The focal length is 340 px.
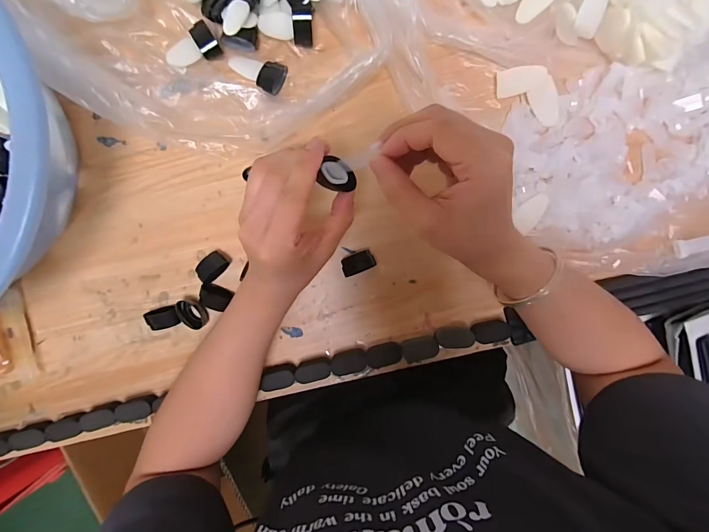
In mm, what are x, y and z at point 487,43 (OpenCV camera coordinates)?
(128, -213, 328)

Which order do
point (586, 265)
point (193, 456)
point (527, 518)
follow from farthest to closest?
point (586, 265)
point (193, 456)
point (527, 518)

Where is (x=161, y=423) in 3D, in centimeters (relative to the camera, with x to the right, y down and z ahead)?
(-17.4, 14.2, 31.4)

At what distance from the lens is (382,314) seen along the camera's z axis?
1.205 ft

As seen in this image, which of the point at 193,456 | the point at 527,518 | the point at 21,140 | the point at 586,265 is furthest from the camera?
the point at 586,265

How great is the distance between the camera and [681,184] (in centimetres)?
34.6

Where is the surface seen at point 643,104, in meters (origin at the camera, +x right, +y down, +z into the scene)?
(0.291, -0.163, 0.343)

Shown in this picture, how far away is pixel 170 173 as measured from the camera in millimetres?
355

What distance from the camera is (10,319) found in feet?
1.15

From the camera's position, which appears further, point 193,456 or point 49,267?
point 49,267

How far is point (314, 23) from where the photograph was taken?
1.118 ft

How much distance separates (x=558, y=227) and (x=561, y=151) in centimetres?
7.4

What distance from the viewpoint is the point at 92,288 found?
1.195 feet

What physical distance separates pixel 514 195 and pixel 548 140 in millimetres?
67

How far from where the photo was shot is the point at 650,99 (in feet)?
1.12

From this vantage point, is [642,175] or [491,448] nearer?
[491,448]

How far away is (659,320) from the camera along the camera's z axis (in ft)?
1.44

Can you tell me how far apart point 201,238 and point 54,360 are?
210 mm

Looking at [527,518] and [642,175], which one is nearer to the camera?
[527,518]

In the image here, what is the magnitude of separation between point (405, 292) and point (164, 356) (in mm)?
269

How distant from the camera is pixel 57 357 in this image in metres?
0.38

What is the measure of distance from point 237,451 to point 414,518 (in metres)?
0.38

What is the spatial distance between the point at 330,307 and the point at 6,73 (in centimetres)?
30.6
